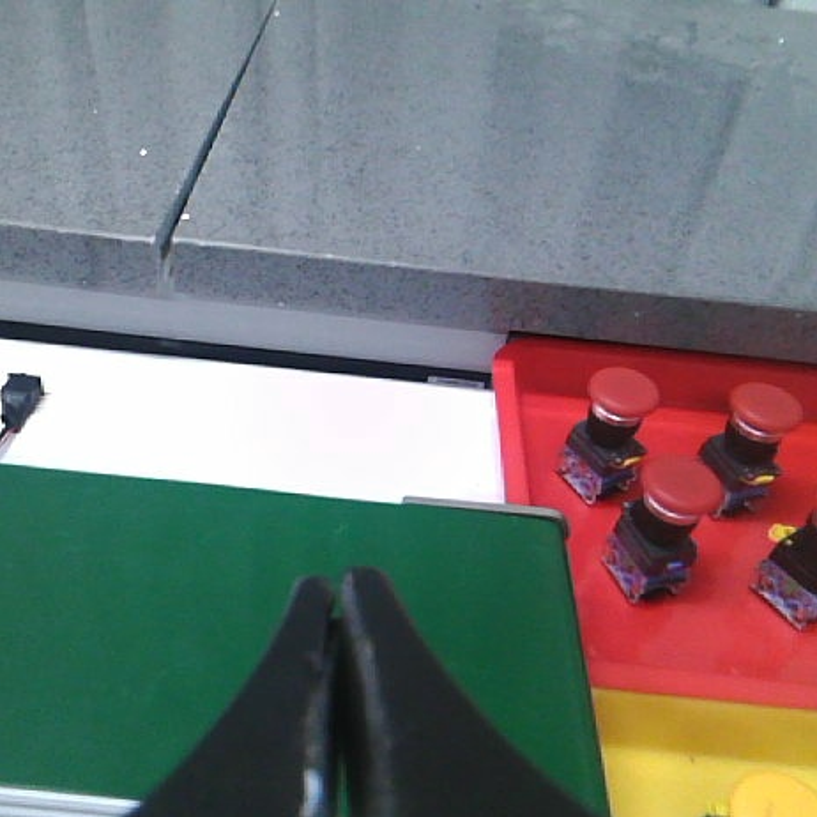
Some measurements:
**Question:** After spinning the image a full circle, would the red button seen at column 681, row 487 lie left or right of centre?
**Answer:** right

**Question:** Would a person facing the camera need to reach to their left to get the red tray seen at column 713, row 641?
**Answer:** yes

**Question:** Which side of the image is free of the red button seen at column 681, row 487, right or left?
**Answer:** left

**Question:** Would turning the camera to the left make the red tray seen at column 713, row 641 drift toward the edge of the frame?
**Answer:** yes

